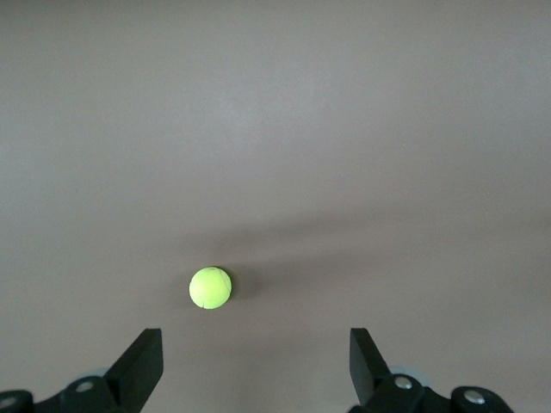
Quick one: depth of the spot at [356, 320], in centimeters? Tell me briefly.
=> The depth of the spot at [356, 320] is 58.8 centimeters.
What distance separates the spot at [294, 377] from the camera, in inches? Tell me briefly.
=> Seen from the camera, the spot at [294, 377] lies at a depth of 23.8 inches.
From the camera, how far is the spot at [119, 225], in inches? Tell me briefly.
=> The estimated depth of the spot at [119, 225] from the camera is 21.9 inches.
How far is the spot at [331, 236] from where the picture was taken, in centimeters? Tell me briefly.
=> In camera coordinates, the spot at [331, 236] has a depth of 56.6 centimeters.
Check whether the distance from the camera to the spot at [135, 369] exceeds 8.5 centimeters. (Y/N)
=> Y
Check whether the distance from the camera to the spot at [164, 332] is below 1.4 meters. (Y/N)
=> Y
